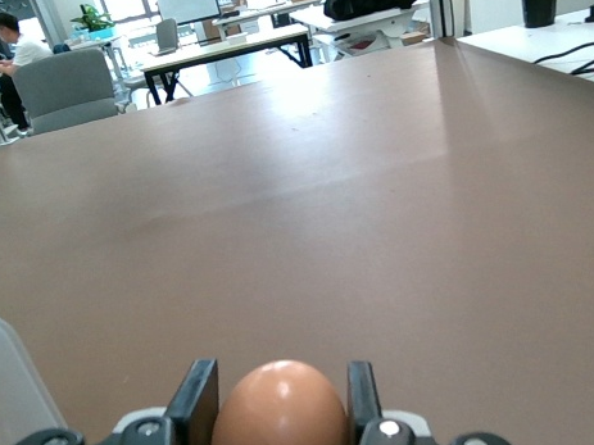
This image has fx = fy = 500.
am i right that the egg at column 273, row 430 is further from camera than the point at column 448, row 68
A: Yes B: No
B: No

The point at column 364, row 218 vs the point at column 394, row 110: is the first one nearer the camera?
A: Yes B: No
A: Yes

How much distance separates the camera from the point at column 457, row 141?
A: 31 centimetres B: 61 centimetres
B: 61 centimetres

